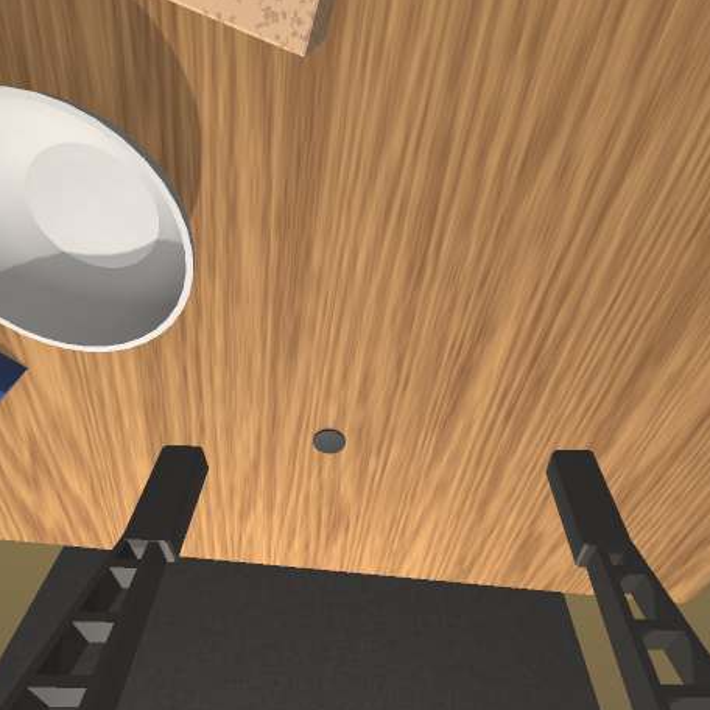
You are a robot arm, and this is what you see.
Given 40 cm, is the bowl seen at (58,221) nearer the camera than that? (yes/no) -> yes
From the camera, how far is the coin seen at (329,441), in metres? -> 0.326 m
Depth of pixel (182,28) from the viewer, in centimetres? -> 19.5 cm
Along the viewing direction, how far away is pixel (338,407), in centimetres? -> 31.0 cm
